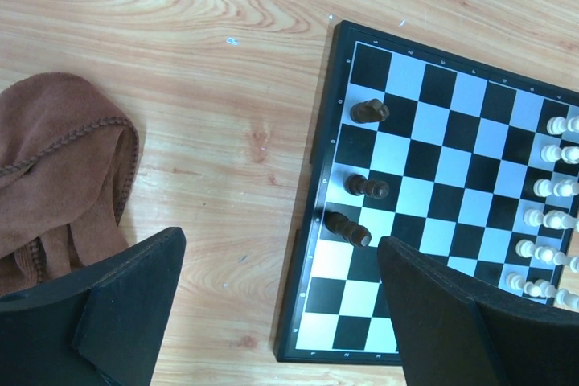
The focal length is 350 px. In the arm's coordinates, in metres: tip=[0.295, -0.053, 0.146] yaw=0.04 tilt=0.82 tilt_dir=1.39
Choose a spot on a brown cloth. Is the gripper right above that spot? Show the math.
Brown cloth: at (32, 185)
Going straight down, the gripper lands at: (242, 205)
Error right in the picture ≈ -0.131 m
Error up in the picture ≈ 0.017 m
Picture right, in the arm's axes = (cos(yaw), sin(yaw)) = (cos(0.04), sin(0.04)) = (0.999, 0.040)
Picture up, in the arm's axes = (-sin(yaw), cos(yaw)) = (-0.040, 0.999)
Move = error right · picture right + error up · picture up = -0.131 · (0.999, 0.040) + 0.017 · (-0.040, 0.999) = (-0.132, 0.012) m
Target = tip + move = (0.295, -0.053) + (-0.132, 0.012) = (0.163, -0.041) m
Length of the move = √((-0.132)² + 0.012²) = 0.133 m
Lined up (within 0.02 m)? 0.133 ≥ 0.02, so no
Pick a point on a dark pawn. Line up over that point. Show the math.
Dark pawn: at (368, 112)
Going straight down, the gripper lands at: (242, 205)
Error right in the picture ≈ 0.084 m
Error up in the picture ≈ 0.072 m
Picture right, in the arm's axes = (cos(yaw), sin(yaw)) = (cos(0.04), sin(0.04)) = (0.999, 0.040)
Picture up, in the arm's axes = (-sin(yaw), cos(yaw)) = (-0.040, 0.999)
Move = error right · picture right + error up · picture up = 0.084 · (0.999, 0.040) + 0.072 · (-0.040, 0.999) = (0.081, 0.075) m
Target = tip + move = (0.295, -0.053) + (0.081, 0.075) = (0.376, 0.022) m
Length of the move = √(0.081² + 0.075²) = 0.110 m
Lined up already (within 0.02 m)? 0.110 ≥ 0.02, so no
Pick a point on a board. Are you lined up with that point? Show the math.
Board: at (451, 150)
Going straight down, the gripper lands at: (242, 205)
Error right in the picture ≈ 0.178 m
Error up in the picture ≈ 0.049 m
Picture right, in the arm's axes = (cos(yaw), sin(yaw)) = (cos(0.04), sin(0.04)) = (0.999, 0.040)
Picture up, in the arm's axes = (-sin(yaw), cos(yaw)) = (-0.040, 0.999)
Move = error right · picture right + error up · picture up = 0.178 · (0.999, 0.040) + 0.049 · (-0.040, 0.999) = (0.176, 0.056) m
Target = tip + move = (0.295, -0.053) + (0.176, 0.056) = (0.471, 0.003) m
Length of the move = √(0.176² + 0.056²) = 0.185 m
Lined up (within 0.02 m)? 0.185 ≥ 0.02, so no
